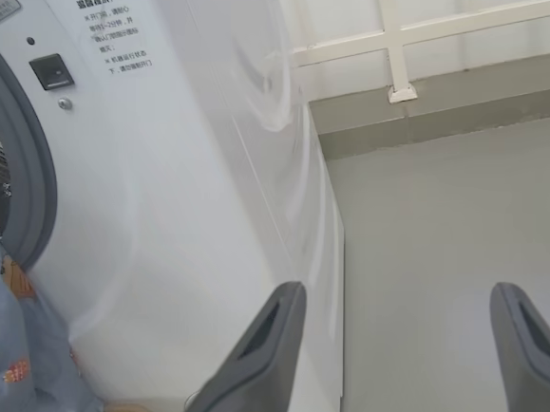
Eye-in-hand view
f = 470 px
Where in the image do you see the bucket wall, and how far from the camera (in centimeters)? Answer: I don't see any bucket wall in this image.
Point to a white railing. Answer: <534, 3>
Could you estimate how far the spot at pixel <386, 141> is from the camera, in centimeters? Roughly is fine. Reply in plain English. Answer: The range from the camera to the spot at pixel <386, 141> is 111 cm.
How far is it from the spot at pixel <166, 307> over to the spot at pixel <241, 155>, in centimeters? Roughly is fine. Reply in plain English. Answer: distance from the spot at pixel <166, 307> to the spot at pixel <241, 155> is roughly 16 cm
